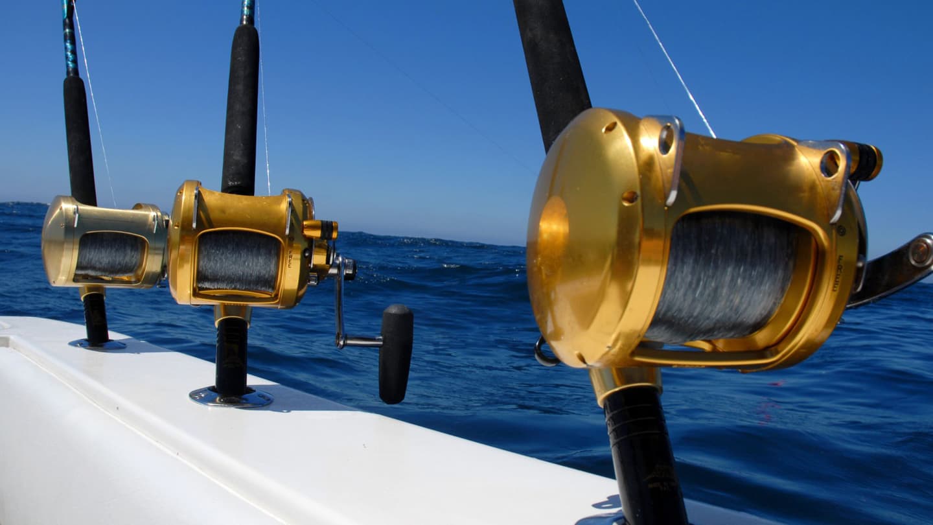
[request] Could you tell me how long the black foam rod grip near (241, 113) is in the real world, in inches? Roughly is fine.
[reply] 6 in
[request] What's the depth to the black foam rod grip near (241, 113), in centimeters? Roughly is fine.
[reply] 94 cm
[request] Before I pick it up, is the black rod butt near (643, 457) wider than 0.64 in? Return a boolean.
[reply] True
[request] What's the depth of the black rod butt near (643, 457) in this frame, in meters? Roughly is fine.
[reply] 0.49 m
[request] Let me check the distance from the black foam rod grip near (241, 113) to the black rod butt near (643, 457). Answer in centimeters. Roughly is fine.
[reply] 58 cm
